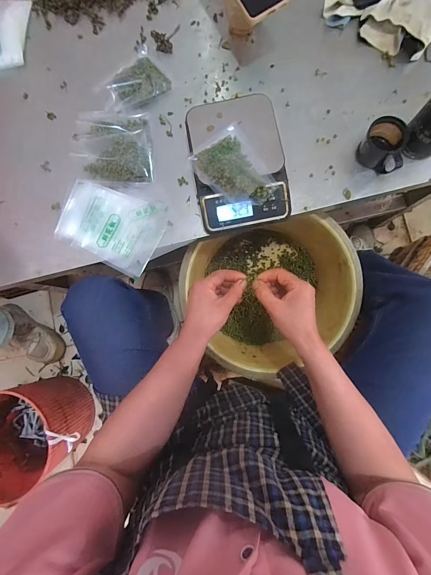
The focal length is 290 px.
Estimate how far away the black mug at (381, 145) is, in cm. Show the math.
Edge pixels: (383, 116), (383, 174)
True size ≈ 9.8 cm
Size in pixels = 174 − 116 = 58 px
Depth = focal length × true size / size in pixels = 290 × 9.8 / 58 = 49.0 cm
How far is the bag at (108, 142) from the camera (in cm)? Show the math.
Edge pixels: (74, 138), (151, 139)
True size ≈ 13.9 cm
Size in pixels = √((151 − 74)² + (139 − 138)²) = 77 px
Depth = focal length × true size / size in pixels = 290 × 13.9 / 77 = 52.4 cm
